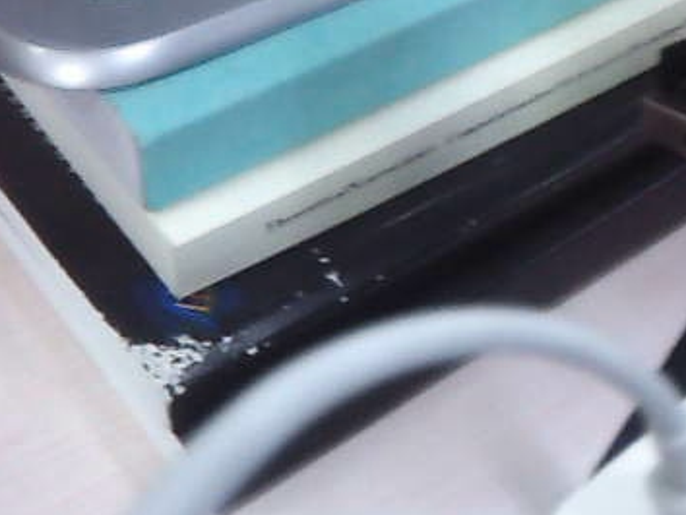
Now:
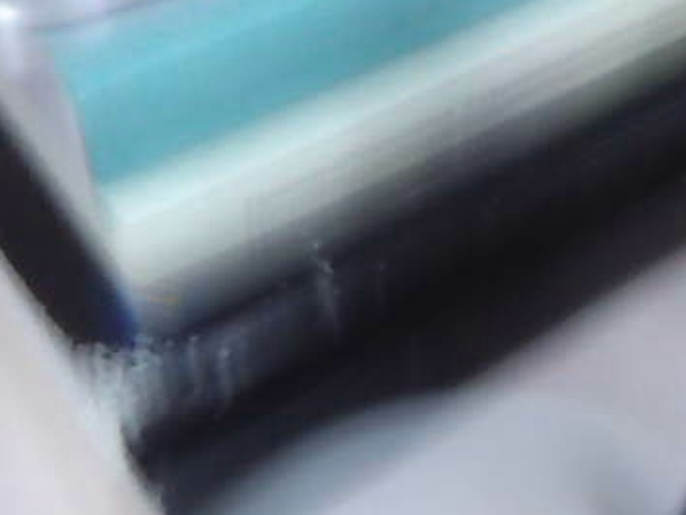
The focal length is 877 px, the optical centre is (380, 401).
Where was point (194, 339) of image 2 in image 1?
[228, 340]
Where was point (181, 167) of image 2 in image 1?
[216, 197]
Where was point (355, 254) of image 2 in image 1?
[359, 267]
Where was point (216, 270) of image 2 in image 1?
[243, 281]
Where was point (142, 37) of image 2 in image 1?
[189, 93]
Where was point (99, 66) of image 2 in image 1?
[155, 118]
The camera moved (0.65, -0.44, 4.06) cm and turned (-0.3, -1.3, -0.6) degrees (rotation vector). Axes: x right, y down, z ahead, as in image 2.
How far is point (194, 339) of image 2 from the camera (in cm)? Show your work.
In image 1: (228, 340)
Lens distortion: small
With the camera's turn undone = (228, 340) rotated by (0.3, 1.3, 0.6) degrees = (249, 334)
Disparity in x = 249 - 194 = 55 px
Pixels from centre = 249 - 380 = -131 px
Depth = (focal length × move right - pixels from centre × move ahead) / disparity = (877 × 0.65 - (-131) × 4.06) / 55 = (570.05 - (-531.86)) / 55 = 1101.91 / 55 = 20.0 cm
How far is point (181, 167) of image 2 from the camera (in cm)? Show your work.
In image 1: (216, 197)
Lens distortion: small
With the camera's turn undone = (216, 197) rotated by (0.3, 1.3, 0.6) degrees = (238, 191)
Disparity in x = 238 - 181 = 57 px
Pixels from centre = 238 - 380 = -142 px
Depth = (focal length × move right - pixels from centre × move ahead) / disparity = (877 × 0.65 - (-142) × 4.06) / 57 = (570.05 - (-576.52)) / 57 = 1146.57 / 57 = 20.1 cm
